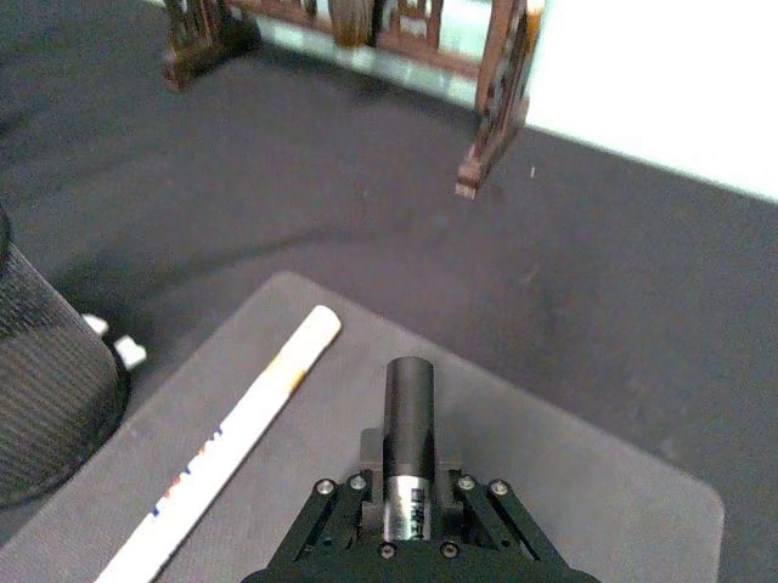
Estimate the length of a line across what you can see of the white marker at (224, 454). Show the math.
Actual span: about 1.5 cm
Edges: (208, 442), (237, 465)
Span in pixels = sqrt((237 - 208)^2 + (465 - 442)^2) = 37 px
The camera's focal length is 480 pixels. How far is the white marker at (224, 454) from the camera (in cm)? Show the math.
Distance = focal length * actual span / span in pixels = 480 * 1.5 / 37 = 19.5 cm
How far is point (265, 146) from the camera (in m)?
0.333
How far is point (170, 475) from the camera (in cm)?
19.3
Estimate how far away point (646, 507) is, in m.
0.188
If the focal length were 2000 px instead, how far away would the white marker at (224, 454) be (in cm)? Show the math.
Distance = focal length * actual span / span in pixels = 2000 * 1.5 / 37 = 81.1 cm
